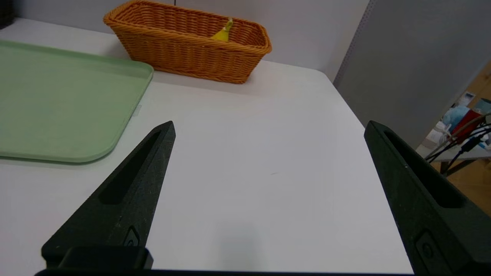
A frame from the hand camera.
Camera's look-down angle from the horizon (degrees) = 38
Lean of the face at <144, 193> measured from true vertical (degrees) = 10
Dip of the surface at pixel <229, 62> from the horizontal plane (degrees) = 71
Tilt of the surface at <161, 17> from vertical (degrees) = 8
